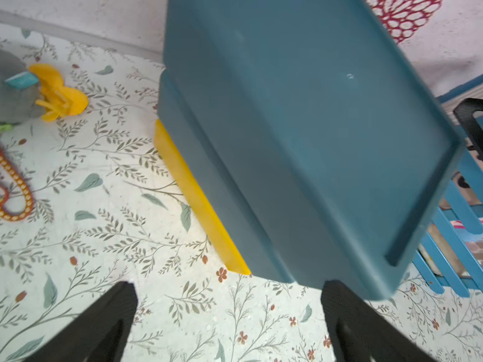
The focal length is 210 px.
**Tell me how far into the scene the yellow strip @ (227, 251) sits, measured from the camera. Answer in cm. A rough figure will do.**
26

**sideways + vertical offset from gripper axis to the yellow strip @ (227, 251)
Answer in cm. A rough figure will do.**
left 1, then down 11

